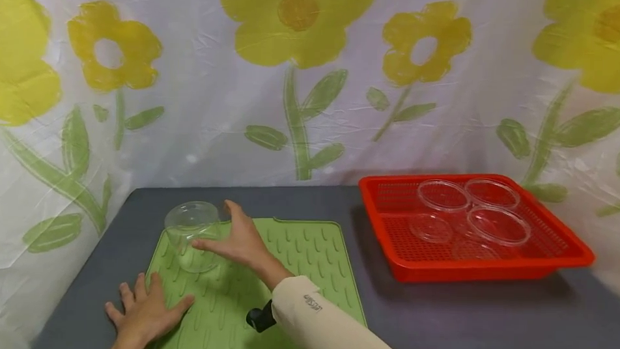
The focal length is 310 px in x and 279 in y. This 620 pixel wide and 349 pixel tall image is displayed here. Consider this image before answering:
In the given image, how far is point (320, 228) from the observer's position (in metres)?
0.724

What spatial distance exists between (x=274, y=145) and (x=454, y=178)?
0.415m

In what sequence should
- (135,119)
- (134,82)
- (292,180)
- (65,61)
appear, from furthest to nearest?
(292,180) > (135,119) > (134,82) > (65,61)

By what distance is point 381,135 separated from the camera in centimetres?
76.9

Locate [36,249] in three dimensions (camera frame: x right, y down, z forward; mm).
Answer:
(-417, 128, 450)

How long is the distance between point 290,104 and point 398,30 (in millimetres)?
267

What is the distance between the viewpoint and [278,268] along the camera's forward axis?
471 mm

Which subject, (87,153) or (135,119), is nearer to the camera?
(87,153)

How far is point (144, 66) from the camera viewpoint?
0.573m

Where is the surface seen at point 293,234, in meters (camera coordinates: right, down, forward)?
(-0.038, 0.147, 0.703)

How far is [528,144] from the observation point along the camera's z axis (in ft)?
2.566

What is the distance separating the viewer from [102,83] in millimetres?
576

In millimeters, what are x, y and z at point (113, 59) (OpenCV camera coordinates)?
(-374, -242, 555)

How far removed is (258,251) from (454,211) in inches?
16.72

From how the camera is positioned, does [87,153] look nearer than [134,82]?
Yes

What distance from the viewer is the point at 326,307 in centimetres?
39.6

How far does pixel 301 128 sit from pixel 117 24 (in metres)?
0.434

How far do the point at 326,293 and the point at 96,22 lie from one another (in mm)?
675

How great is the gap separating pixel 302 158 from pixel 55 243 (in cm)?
53.7

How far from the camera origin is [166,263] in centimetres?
62.4

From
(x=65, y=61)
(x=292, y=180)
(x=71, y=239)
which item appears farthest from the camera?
(x=292, y=180)

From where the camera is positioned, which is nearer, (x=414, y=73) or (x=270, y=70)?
(x=270, y=70)

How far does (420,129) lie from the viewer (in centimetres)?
78.7
